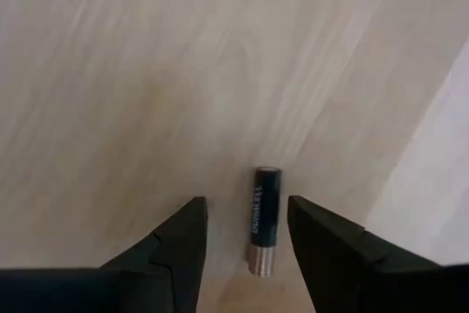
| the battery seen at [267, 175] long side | 40 millimetres |
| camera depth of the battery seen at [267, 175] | 96 millimetres |
